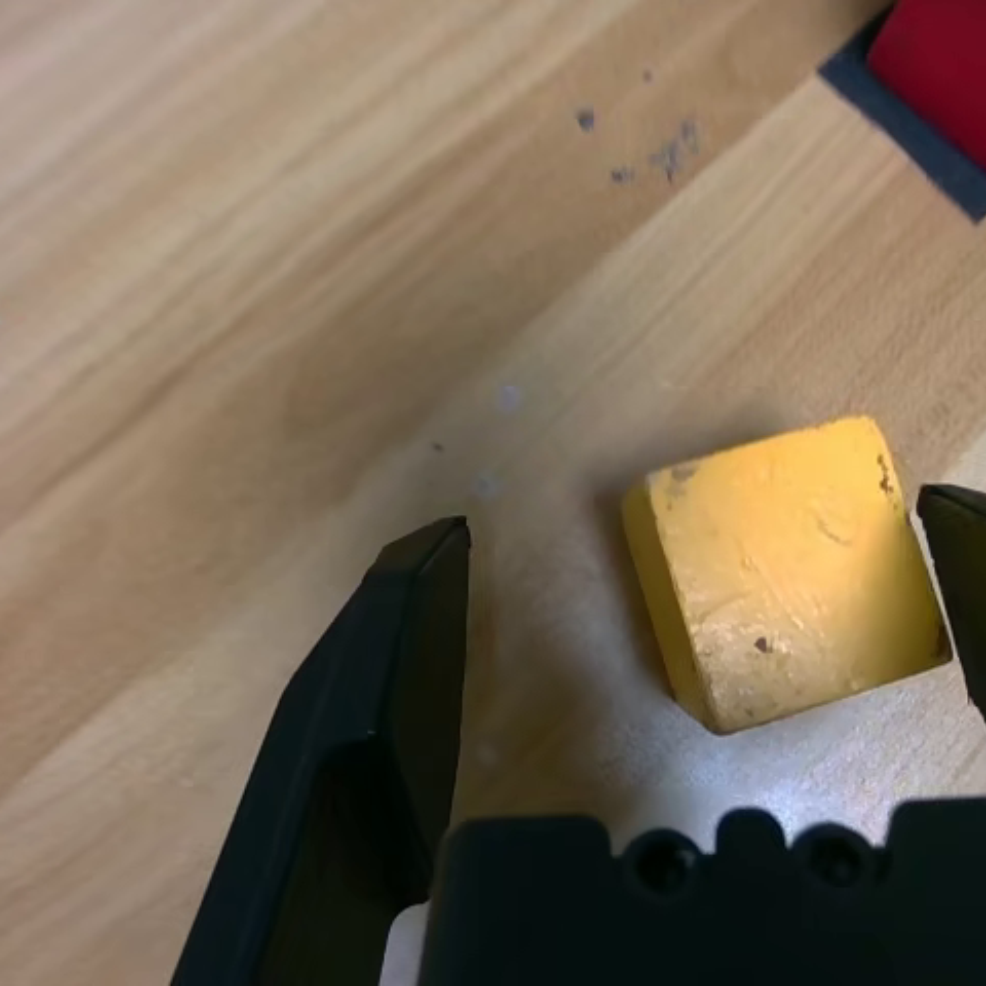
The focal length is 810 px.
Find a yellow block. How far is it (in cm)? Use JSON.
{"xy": [777, 555], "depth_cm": 12.3}
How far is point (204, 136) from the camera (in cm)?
17.0
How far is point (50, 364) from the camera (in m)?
0.158
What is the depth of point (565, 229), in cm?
17.4
